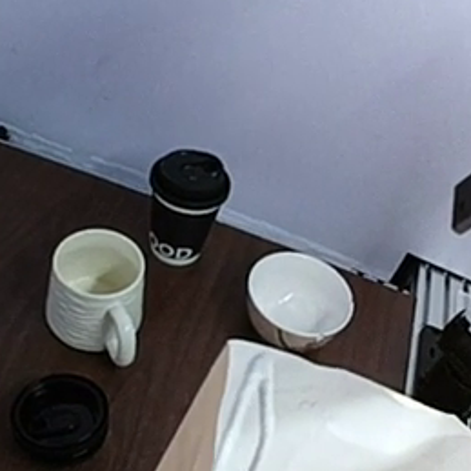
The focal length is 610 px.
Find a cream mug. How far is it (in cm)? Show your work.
Pixel: (97, 264)
Edge pixels: (89, 351), (105, 229)
Apparent size = sqrt((105 - 89)**2 + (351 - 229)**2) = 123 px
Physical size ~ 12.5 cm
Distance = focal length * physical size / apparent size = 610 * 12.5 / 123 = 62.0 cm
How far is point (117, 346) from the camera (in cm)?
59.3
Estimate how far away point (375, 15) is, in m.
0.618
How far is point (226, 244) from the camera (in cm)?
76.4
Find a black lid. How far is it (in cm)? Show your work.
Pixel: (190, 179)
Edge pixels: (150, 179), (228, 179)
Apparent size = 228 - 150 = 78 px
Physical size ~ 8.4 cm
Distance = focal length * physical size / apparent size = 610 * 8.4 / 78 = 65.7 cm
